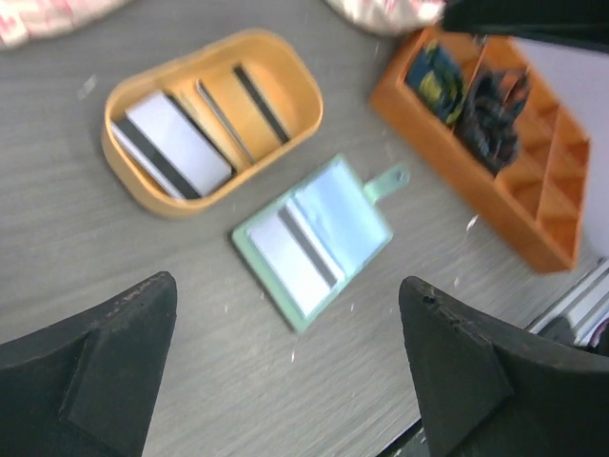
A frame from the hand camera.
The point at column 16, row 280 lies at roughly 10 in from the camera.
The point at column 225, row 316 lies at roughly 13 in from the camera.
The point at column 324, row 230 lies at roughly 15 in from the camera.
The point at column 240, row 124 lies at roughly 14 in from the camera.
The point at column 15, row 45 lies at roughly 11 in from the camera.
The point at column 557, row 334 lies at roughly 22 in from the camera.
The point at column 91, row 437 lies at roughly 3 in from the camera.
